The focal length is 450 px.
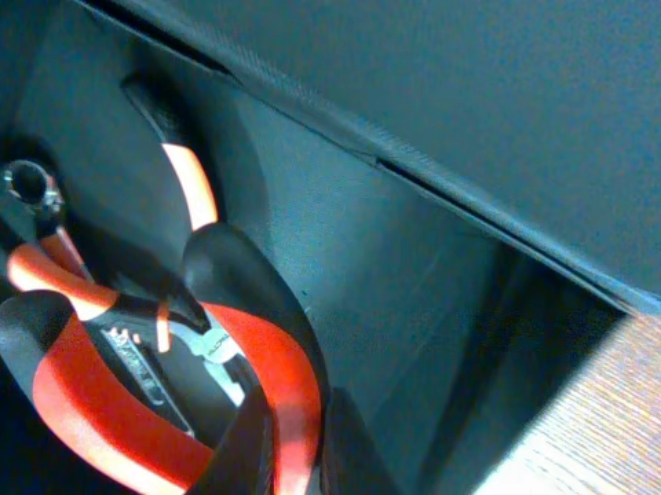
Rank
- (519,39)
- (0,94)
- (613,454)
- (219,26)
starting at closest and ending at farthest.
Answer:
(219,26) → (519,39) → (0,94) → (613,454)

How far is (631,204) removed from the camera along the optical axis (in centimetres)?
11.5

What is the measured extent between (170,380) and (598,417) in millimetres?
205

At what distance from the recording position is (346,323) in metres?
0.20

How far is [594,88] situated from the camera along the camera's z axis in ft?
0.38

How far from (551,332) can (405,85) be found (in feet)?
0.28

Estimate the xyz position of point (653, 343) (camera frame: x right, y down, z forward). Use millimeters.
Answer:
(146, 44, 213)

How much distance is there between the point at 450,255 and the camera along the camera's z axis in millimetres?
193

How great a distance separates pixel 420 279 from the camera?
19.6cm

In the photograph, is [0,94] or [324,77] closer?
[324,77]

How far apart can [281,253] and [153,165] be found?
0.208 feet

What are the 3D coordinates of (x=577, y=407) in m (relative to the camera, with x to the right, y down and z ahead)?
(0.117, 0.077, 0.221)

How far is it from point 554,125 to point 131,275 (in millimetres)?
165

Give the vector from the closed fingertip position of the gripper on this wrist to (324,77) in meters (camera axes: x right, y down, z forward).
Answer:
(0.006, -0.072, 0.003)

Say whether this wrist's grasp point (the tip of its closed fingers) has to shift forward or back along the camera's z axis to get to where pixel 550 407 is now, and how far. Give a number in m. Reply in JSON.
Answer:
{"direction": "forward", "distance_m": 0.030}

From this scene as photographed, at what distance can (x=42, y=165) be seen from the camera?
167mm

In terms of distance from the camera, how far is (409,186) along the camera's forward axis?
183 millimetres

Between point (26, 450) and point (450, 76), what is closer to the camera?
point (450, 76)

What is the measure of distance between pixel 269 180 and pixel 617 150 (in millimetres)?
116

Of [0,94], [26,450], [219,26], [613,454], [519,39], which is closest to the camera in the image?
[219,26]

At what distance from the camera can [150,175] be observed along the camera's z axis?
0.18m

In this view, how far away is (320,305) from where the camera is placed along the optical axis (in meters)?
0.20

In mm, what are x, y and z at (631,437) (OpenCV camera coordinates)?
(146, 93, 228)

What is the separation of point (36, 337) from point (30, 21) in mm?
128

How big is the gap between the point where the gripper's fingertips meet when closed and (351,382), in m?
0.12

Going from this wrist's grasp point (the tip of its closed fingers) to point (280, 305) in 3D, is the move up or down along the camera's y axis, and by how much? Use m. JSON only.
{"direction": "up", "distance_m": 0.024}

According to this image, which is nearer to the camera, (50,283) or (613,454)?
(50,283)
